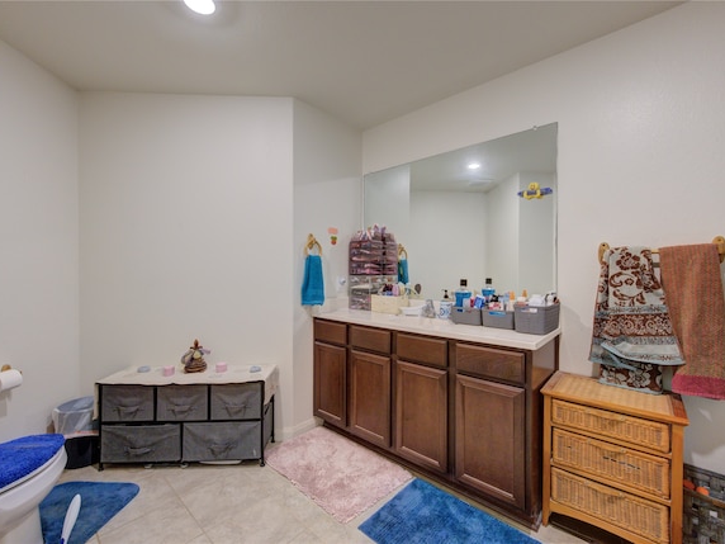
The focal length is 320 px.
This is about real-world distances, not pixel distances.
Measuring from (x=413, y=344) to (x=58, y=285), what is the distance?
2.47m

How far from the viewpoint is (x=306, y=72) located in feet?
7.12

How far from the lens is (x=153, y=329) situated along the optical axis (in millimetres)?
2425

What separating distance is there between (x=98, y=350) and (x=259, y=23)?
248 centimetres

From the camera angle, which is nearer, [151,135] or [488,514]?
[488,514]

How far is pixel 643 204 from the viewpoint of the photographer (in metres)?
1.69

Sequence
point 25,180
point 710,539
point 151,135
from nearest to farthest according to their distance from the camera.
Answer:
point 710,539 → point 25,180 → point 151,135

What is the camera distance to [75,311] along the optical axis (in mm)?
2370

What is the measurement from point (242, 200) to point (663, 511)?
2.93 m

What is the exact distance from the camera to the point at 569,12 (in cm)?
161

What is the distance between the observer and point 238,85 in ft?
7.61

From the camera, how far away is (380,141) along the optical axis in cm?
293

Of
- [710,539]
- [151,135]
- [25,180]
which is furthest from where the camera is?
[151,135]

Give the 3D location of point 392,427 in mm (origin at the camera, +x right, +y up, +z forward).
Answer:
(201, -1042, 2122)

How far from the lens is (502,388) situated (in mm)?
1627

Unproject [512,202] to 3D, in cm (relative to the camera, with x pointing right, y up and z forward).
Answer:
(104, 48, 219)

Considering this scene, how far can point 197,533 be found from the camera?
1.59m

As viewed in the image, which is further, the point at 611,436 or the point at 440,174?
the point at 440,174

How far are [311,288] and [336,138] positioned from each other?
53.5 inches

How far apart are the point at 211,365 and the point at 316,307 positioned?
35.0 inches

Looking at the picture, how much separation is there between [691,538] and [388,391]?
1.55 meters

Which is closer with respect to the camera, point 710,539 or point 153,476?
point 710,539

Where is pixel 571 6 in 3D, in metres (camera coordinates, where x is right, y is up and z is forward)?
(1.05, 1.33, 1.58)
